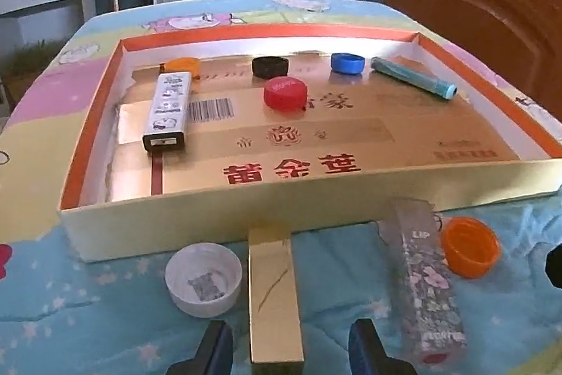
Operator: If a laser pointer held at the white cap at [205, 280] put its dot on the teal tube, in which direction across the image was it shining, left or right?
Robot: right
Operator: Would a gripper entering from the left border of the photo reach the white printed box at [170, 110] sooner than one entering from the right border?
Robot: yes
Operator: If the teal tube drifted to the right in the image, would it gain clearance from the white cap at [205, 280]?
Robot: yes
Operator: If you reflected this image in a mirror held along its side edge, would the reflection show the orange cap at [470, 247] to the left or right of the red cap at [285, 93]?
Robot: left
